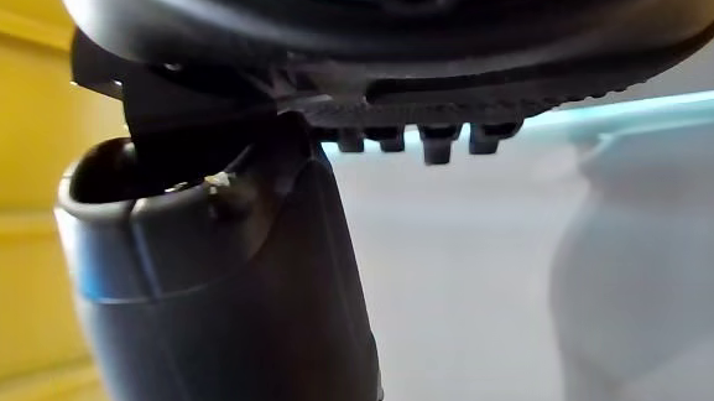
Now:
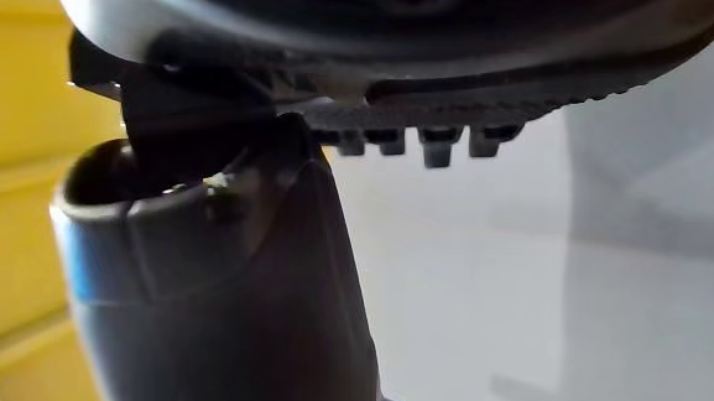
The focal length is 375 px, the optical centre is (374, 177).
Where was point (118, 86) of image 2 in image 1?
on the gripper
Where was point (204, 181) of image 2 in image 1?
on the gripper
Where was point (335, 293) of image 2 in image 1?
on the gripper
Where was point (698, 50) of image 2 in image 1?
on the gripper
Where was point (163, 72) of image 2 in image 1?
on the gripper
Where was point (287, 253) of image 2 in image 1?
on the gripper
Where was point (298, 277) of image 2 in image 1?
on the gripper
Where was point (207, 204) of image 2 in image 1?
on the gripper
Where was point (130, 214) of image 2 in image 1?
on the gripper
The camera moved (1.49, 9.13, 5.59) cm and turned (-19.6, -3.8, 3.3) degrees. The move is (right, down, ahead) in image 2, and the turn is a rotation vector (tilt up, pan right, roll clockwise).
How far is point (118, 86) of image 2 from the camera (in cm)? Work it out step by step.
Match in image 1: it moves with the camera, so can't triangulate
Estimated depth: about 6.9 cm
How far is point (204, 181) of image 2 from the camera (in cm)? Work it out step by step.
Match in image 1: it moves with the camera, so can't triangulate
Estimated depth: about 6.1 cm
